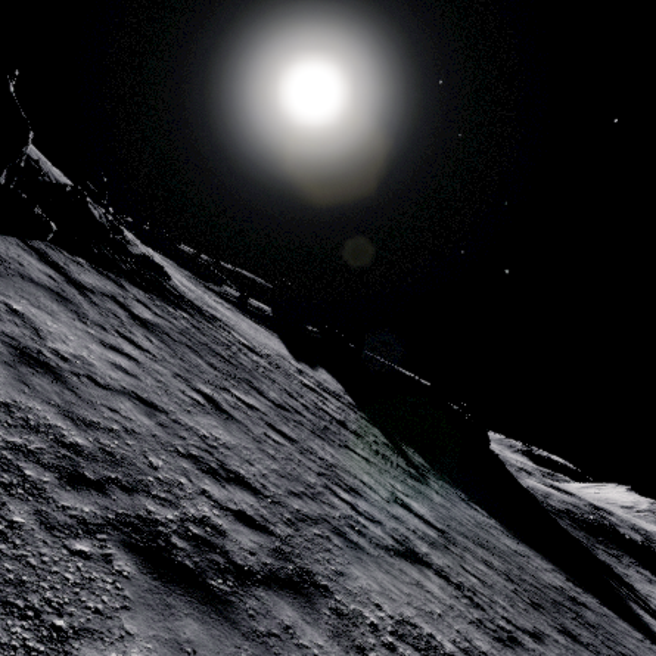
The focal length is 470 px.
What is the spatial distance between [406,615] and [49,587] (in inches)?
199

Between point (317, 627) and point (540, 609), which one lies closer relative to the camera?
point (317, 627)

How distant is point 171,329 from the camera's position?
14910 millimetres

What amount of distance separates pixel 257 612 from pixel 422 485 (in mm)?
12718

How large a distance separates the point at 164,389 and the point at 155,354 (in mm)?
2176

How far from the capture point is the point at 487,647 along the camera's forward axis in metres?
7.80

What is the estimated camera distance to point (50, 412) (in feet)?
21.0

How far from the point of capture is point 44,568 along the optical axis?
4156 mm

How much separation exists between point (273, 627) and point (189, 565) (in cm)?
107

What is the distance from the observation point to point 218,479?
296 inches

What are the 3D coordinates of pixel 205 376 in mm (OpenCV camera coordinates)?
(-3067, 1217, 12538)

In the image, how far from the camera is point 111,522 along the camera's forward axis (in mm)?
5148

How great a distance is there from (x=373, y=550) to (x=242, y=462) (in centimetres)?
282

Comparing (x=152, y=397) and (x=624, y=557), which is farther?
(x=624, y=557)

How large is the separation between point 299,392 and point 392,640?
12706 mm

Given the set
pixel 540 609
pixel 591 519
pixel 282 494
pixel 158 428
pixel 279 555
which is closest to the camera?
pixel 279 555

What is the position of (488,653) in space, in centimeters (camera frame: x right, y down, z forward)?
(258, 513, 763)

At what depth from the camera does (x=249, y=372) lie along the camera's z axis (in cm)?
1644

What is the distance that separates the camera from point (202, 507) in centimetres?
648

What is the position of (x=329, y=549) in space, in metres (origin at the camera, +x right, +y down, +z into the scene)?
(0.07, 3.42, 7.62)

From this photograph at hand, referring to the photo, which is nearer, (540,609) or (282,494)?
(282,494)

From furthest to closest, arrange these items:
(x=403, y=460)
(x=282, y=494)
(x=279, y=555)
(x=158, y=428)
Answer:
1. (x=403, y=460)
2. (x=282, y=494)
3. (x=158, y=428)
4. (x=279, y=555)

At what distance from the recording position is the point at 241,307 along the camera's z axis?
1513 inches
